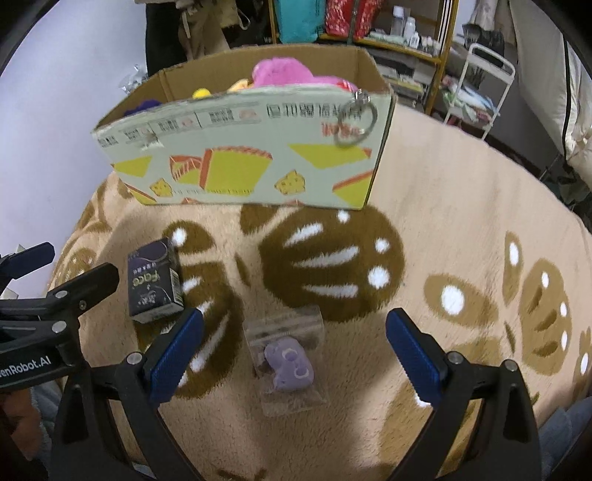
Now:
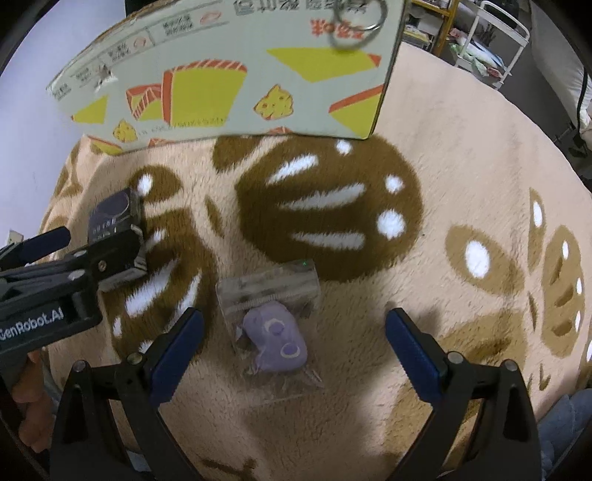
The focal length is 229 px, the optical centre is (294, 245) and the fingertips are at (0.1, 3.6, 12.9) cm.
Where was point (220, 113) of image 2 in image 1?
[247, 187]
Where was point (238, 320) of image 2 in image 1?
[260, 350]
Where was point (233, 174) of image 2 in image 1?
[256, 237]
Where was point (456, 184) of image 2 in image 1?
[435, 240]
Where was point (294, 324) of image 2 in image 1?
[303, 353]
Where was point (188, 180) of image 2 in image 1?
[219, 238]
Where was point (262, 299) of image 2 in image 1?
[279, 334]
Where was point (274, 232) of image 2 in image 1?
[289, 284]
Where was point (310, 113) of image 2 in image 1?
[318, 191]
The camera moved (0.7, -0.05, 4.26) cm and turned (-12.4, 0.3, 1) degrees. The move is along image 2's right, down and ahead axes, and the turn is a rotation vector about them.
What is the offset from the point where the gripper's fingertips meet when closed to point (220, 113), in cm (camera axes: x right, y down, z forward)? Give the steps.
Match in image 1: (247, 187)
Lens distortion: too large to triangulate
Estimated depth ≈ 12.4 cm
Right of the camera ≈ -4.8 cm
Down from the camera ≈ -8.5 cm
From the fingertips = (right, down, depth) - fingertips = (-4.8, -8.5, 12.4) - (0.1, 3.6, 12.9) = (-4.9, -12.1, -0.5) cm
If I closed now, would that point be between the fingertips? no
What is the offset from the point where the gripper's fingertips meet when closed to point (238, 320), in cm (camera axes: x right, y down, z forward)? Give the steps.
Match in image 1: (260, 350)
Lens distortion: too large to triangulate
Estimated depth ≈ 12.0 cm
Right of the camera ≈ -3.1 cm
Down from the camera ≈ 4.2 cm
From the fingertips = (right, down, depth) - fingertips = (-3.1, 4.2, 12.0) - (0.1, 3.6, 12.9) = (-3.2, 0.6, -0.9) cm
If I closed now, would that point be between the fingertips? maybe
